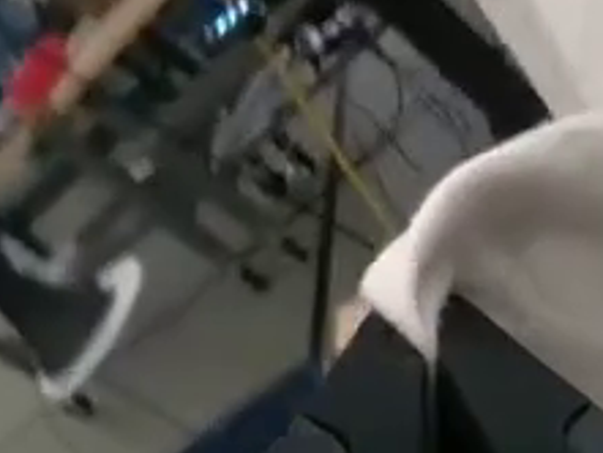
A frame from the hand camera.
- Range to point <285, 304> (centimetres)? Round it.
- 318 cm
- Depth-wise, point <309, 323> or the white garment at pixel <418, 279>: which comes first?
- the white garment at pixel <418, 279>
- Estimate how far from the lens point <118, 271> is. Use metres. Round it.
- 2.30 m
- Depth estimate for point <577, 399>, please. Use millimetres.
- 77 mm
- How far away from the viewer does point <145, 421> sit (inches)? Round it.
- 132 in
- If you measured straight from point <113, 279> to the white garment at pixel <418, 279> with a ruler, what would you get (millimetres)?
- 2235 mm
